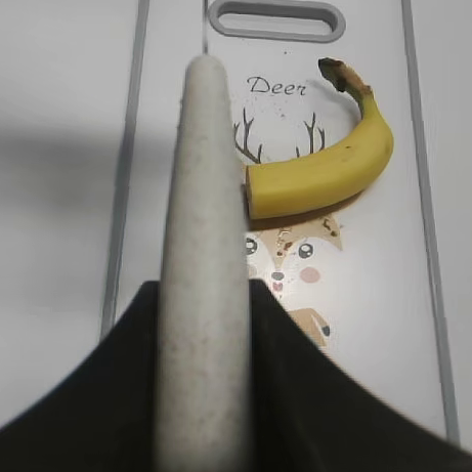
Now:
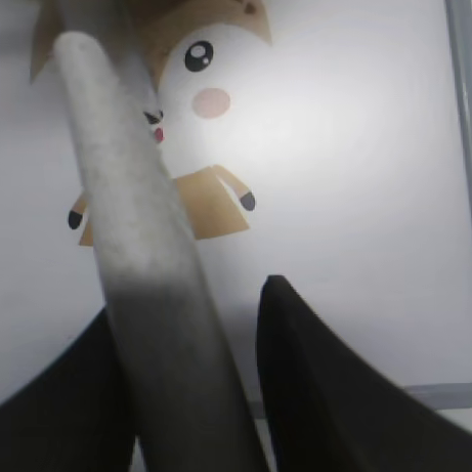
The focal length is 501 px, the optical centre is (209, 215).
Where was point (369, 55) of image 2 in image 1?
[390, 267]
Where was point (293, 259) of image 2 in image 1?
[348, 366]
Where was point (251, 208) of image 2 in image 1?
[327, 334]
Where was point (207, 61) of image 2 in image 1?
[309, 254]
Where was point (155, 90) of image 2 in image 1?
[280, 263]
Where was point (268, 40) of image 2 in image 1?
[341, 250]
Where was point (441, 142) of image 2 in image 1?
[424, 316]
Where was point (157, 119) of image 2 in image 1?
[280, 278]
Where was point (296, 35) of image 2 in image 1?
[355, 250]
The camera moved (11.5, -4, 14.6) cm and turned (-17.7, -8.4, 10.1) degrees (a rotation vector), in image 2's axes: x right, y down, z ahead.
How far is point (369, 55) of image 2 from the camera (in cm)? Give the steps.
In image 1: (390, 267)
Lens distortion: small
Corrected for the turn = (390, 267) rotated by (17.7, 8.4, -10.1) degrees = (478, 66)
Disparity in x = 478 − 369 = 109 px
Pixels from centre = 478 − 209 = 269 px
Depth = (focal length × move right − pixels from centre × move ahead) ÷ disparity = (501 × 11.5 − 269 × 14.6) ÷ 109 = (5761.5 − 3927.4) ÷ 109 = 1834.1 ÷ 109 = 16.8 cm
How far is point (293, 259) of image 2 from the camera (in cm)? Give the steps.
In image 1: (348, 366)
Lens distortion: small
Corrected for the turn = (348, 366) rotated by (17.7, 8.4, -10.1) degrees = (436, 178)
Disparity in x = 436 − 293 = 143 px
Pixels from centre = 436 − 209 = 227 px
Depth = (focal length × move right − pixels from centre × move ahead) ÷ disparity = (501 × 11.5 − 227 × 14.6) ÷ 143 = (5761.5 − 3314.2) ÷ 143 = 2447.3 ÷ 143 = 17.1 cm
